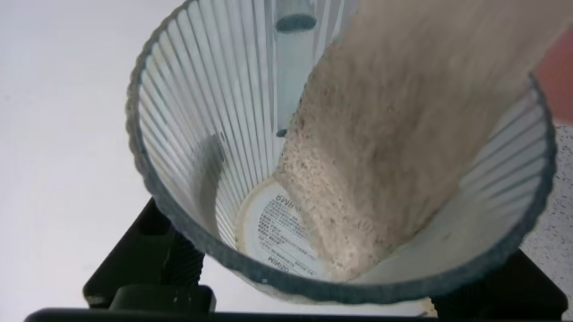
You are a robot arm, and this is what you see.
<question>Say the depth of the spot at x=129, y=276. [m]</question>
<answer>0.068 meters</answer>
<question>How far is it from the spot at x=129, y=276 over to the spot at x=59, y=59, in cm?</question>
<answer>40.6 centimeters</answer>
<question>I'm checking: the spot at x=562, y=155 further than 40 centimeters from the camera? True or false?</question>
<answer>False</answer>
